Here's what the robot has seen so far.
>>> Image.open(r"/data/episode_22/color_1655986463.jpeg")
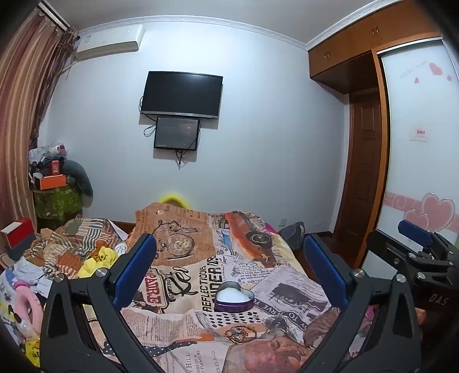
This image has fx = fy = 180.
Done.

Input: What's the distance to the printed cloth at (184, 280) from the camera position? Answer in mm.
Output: 472
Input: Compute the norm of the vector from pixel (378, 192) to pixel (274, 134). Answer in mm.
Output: 1153
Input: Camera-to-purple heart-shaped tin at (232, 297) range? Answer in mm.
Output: 378
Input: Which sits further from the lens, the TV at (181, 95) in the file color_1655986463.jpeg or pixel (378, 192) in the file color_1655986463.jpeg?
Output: TV at (181, 95) in the file color_1655986463.jpeg
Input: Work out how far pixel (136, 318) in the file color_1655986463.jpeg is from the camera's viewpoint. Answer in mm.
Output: 262
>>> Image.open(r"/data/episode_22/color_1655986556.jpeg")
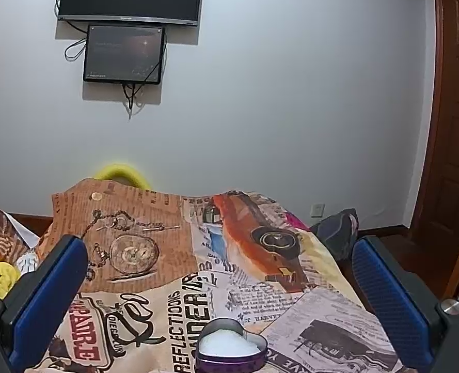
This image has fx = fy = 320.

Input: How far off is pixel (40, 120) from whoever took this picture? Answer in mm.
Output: 1416
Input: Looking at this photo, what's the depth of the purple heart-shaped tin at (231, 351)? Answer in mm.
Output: 401
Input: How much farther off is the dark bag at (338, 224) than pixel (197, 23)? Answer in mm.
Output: 350
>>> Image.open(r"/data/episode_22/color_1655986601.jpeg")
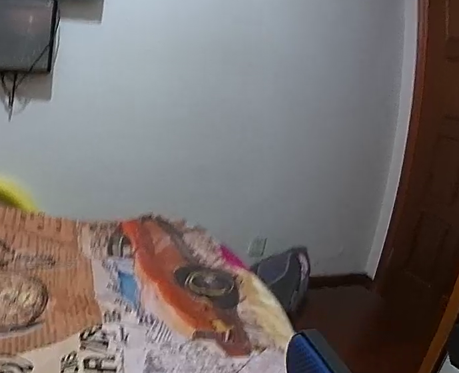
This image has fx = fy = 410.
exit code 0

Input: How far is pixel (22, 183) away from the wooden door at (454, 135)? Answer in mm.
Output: 2047
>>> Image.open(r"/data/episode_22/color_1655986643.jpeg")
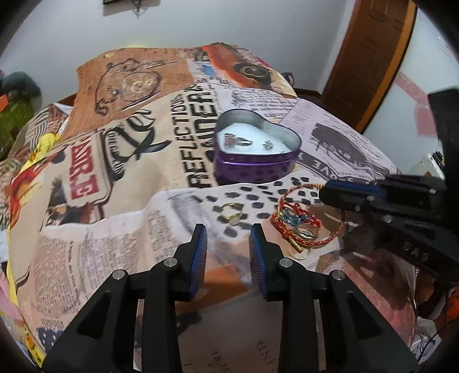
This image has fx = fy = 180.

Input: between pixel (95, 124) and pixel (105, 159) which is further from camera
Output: pixel (95, 124)
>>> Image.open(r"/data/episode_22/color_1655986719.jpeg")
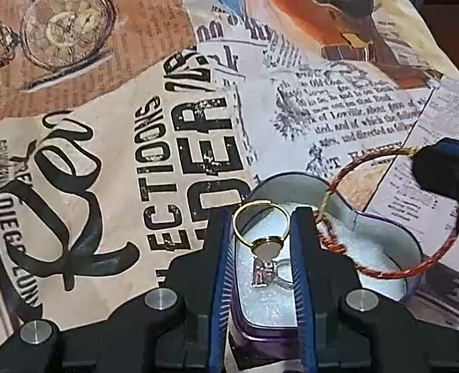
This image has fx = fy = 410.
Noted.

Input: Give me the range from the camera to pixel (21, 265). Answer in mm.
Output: 230
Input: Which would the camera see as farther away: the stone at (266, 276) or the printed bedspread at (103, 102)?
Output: printed bedspread
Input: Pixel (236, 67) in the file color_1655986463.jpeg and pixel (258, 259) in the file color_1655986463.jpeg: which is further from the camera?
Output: pixel (236, 67) in the file color_1655986463.jpeg
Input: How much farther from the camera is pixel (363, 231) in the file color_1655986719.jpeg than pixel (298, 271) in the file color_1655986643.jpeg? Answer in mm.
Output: 148
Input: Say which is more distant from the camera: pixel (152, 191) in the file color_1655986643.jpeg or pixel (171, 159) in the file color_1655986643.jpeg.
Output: pixel (171, 159) in the file color_1655986643.jpeg
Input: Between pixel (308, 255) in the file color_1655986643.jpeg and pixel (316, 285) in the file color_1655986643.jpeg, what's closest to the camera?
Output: pixel (316, 285) in the file color_1655986643.jpeg
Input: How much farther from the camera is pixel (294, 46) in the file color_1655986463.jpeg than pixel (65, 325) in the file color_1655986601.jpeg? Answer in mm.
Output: 987
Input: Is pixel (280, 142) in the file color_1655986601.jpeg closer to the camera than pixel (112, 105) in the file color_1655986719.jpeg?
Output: no
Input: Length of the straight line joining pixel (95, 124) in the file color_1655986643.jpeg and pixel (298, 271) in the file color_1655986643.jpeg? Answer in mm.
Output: 498
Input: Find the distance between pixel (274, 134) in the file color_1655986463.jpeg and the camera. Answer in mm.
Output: 1731
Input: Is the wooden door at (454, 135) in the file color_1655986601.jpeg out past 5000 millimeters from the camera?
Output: no
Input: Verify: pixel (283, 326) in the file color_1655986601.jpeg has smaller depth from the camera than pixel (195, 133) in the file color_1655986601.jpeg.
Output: yes
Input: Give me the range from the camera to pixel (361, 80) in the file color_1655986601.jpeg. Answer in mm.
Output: 2062
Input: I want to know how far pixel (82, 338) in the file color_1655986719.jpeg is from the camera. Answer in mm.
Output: 79
